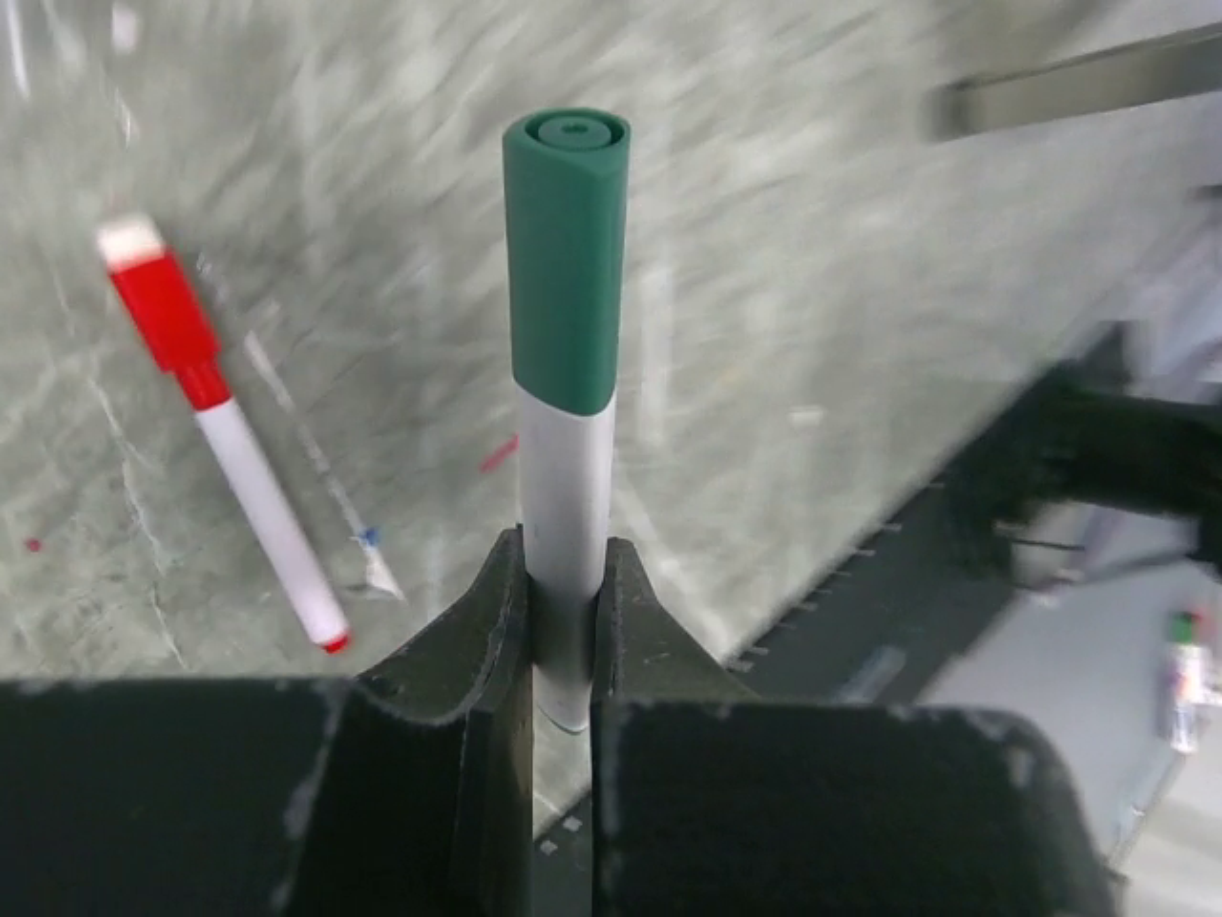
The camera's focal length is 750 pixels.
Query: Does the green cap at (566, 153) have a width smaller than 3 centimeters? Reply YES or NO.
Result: YES
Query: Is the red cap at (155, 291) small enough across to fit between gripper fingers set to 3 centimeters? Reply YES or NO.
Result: YES
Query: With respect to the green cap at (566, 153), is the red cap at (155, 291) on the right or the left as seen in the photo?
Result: left
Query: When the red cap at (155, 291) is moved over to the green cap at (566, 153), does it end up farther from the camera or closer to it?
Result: closer
